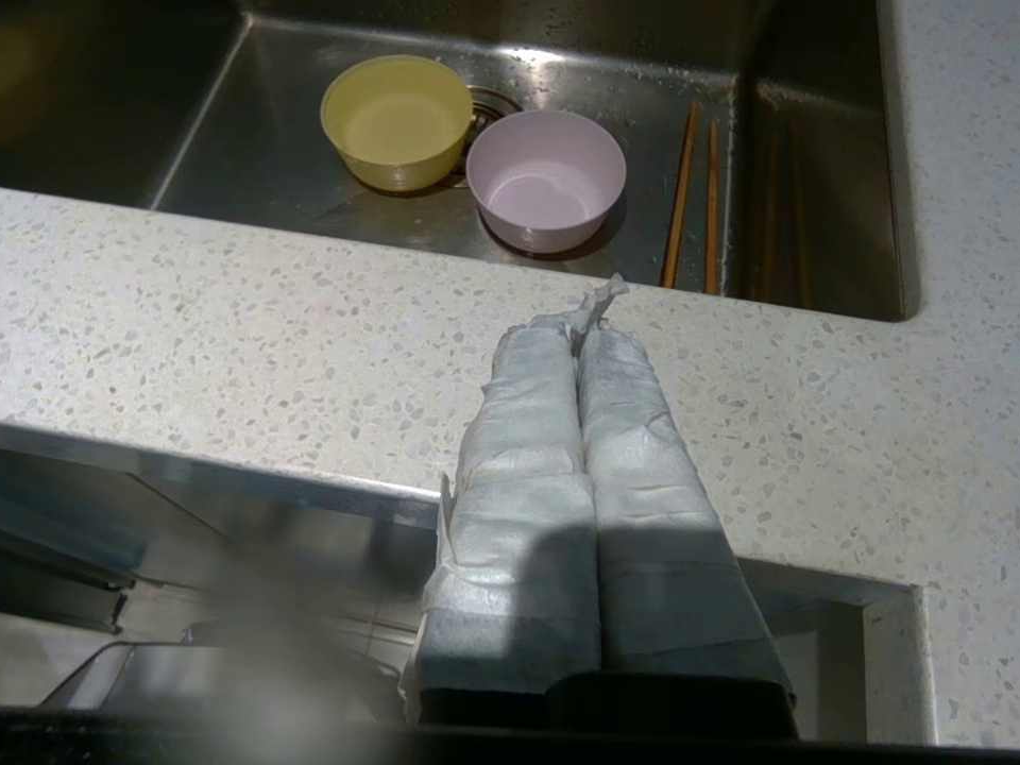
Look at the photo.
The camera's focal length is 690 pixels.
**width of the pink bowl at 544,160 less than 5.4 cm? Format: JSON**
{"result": false}

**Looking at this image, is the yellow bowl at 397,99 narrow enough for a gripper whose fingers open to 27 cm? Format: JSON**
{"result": true}

